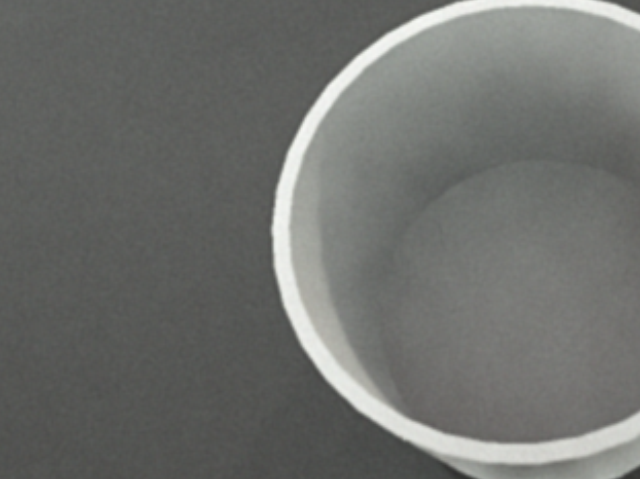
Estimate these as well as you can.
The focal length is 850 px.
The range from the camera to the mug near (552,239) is twenty-two centimetres.
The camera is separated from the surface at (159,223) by twenty-six centimetres.
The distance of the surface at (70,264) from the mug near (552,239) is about fourteen centimetres.
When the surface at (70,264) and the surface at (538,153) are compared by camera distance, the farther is the surface at (70,264).
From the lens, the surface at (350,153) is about eighteen centimetres away.
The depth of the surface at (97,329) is twenty-six centimetres.
